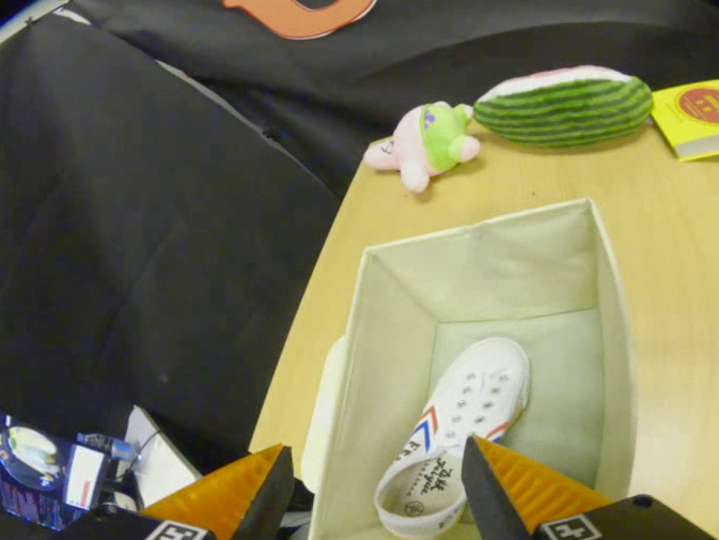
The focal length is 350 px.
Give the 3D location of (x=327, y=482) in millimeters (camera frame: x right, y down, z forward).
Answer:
(-24, 165, 197)

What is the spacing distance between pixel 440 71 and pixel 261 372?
3.379ft

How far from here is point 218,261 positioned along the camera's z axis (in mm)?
899

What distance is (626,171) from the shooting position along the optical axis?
37.7cm

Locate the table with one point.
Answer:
(705, 262)

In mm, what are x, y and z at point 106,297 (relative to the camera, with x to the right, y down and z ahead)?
(-656, 53, 735)

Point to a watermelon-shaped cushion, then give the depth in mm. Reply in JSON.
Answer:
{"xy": [564, 105], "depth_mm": 374}

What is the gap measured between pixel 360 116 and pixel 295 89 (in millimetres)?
192

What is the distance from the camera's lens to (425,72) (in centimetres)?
65.3

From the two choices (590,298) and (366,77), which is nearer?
(590,298)

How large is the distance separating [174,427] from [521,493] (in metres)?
1.031

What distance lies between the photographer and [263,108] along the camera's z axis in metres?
0.876

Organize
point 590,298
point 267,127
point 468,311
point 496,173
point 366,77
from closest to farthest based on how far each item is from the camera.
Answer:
point 590,298, point 468,311, point 496,173, point 366,77, point 267,127

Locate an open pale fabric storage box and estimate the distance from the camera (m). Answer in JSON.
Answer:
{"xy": [385, 349], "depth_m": 0.285}

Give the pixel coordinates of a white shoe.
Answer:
(454, 423)

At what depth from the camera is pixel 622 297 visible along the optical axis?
152 mm

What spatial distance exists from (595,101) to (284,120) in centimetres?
79.3

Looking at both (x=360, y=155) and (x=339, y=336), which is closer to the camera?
(x=339, y=336)

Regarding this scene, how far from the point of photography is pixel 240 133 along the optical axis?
0.887 meters

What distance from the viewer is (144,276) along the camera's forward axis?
0.791 m

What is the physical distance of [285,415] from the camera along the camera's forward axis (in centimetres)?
52.5
